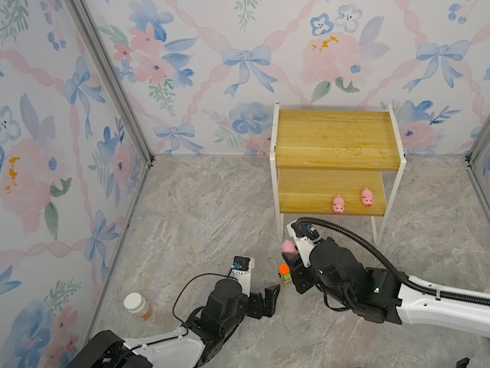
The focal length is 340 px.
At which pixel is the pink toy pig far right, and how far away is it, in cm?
(368, 196), 88.3 cm
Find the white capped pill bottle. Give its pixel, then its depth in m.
(135, 302), 0.819 m
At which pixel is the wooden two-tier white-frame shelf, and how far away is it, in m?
(327, 162), 0.759 m
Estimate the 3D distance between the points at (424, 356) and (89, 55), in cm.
115.7
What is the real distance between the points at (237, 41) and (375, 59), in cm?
39.2
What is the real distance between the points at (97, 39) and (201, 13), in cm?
28.9
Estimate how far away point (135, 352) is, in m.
0.481
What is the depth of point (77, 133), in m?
0.874
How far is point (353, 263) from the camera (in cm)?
57.0
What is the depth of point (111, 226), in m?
1.039
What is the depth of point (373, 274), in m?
0.588
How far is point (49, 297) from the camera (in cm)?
75.8
